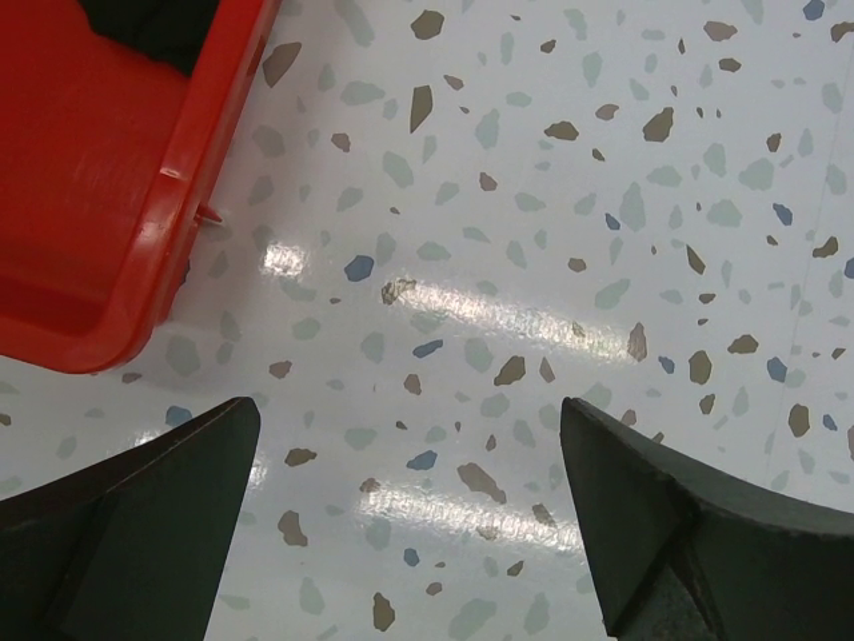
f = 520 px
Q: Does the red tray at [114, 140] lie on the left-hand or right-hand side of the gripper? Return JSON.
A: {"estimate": "left"}
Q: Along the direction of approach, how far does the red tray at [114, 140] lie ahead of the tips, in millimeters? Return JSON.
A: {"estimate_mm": 149}
